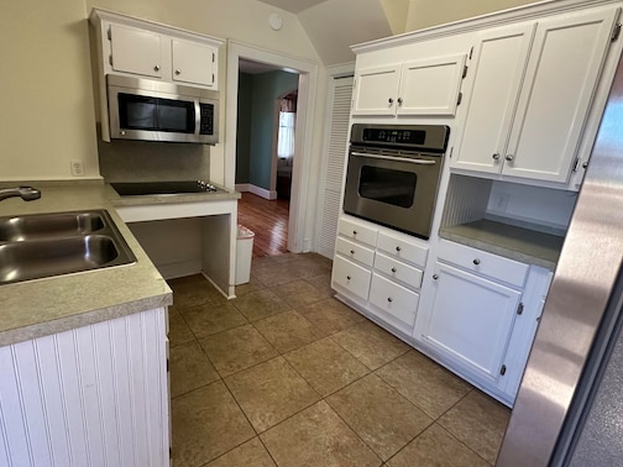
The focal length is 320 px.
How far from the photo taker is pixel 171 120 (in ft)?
7.14

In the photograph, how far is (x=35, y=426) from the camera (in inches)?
32.9

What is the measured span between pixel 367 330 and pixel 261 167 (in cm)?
520

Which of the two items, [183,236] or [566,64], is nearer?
[566,64]

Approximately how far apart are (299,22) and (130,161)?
2143 mm

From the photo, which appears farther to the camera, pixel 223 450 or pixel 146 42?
pixel 146 42

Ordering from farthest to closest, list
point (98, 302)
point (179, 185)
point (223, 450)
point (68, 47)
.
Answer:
point (179, 185)
point (68, 47)
point (223, 450)
point (98, 302)

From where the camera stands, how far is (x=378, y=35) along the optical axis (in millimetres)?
2725

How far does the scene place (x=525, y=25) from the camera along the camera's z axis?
1.63 meters

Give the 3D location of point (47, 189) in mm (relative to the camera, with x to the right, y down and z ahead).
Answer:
(-1802, -303, 2001)

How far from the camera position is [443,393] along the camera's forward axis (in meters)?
2.02

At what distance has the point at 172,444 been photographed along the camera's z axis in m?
1.49

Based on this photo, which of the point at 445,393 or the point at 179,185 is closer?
the point at 445,393

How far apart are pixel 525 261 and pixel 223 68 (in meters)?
2.68

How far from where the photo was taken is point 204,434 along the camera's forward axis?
1.54m

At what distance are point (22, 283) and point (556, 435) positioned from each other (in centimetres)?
130

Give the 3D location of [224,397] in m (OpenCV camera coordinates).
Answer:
(-0.49, 0.89, 1.76)

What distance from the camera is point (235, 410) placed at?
1695 mm

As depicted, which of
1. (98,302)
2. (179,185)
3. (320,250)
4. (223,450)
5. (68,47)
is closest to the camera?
(98,302)

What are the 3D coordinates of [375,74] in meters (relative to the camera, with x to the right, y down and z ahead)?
(0.45, -1.17, 2.28)

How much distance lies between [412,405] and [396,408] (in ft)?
0.33

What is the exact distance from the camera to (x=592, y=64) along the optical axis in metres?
1.48

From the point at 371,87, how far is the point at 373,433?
86.2 inches
